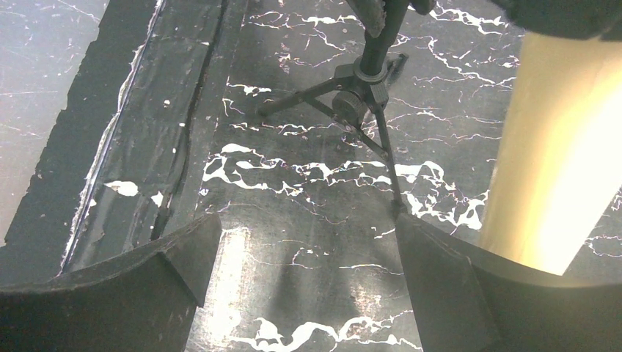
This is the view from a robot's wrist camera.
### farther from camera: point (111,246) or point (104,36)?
point (104,36)

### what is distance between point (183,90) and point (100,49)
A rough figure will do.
About 10 cm, straight-line.

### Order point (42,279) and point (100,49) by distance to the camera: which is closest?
Point (42,279) sits closer.

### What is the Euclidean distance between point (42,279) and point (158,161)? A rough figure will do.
Around 13 cm, point to point.

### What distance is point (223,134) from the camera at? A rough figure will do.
I'd say 30 cm.

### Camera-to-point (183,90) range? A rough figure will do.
The depth is 31 cm.

